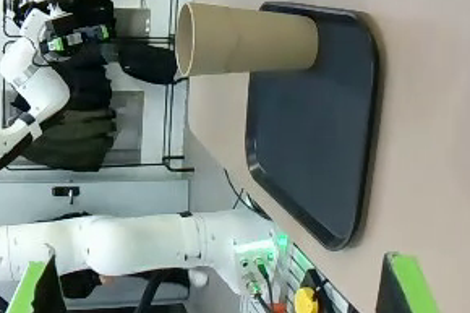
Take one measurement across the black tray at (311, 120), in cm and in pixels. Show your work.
Actual size ≈ 26.6 cm
Edges: (302, 225), (322, 8)
Size in pixels = √((322 - 302)² + (225 - 8)²) = 218 px
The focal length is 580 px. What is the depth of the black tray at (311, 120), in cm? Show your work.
Depth = focal length × actual size / size in pixels = 580 × 26.6 / 218 = 70.8 cm
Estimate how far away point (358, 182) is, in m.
0.58
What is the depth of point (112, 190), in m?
4.51
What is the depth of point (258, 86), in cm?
88.5
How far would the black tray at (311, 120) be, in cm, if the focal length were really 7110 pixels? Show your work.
Depth = focal length × actual size / size in pixels = 7110 × 26.6 / 218 = 867.6 cm
